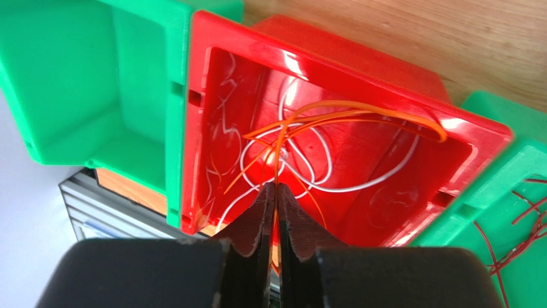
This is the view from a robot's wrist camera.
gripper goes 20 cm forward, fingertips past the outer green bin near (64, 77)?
yes
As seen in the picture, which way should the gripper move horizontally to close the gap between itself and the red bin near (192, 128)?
left
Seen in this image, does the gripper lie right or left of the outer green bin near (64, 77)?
right
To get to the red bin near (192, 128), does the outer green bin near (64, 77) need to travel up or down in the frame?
down
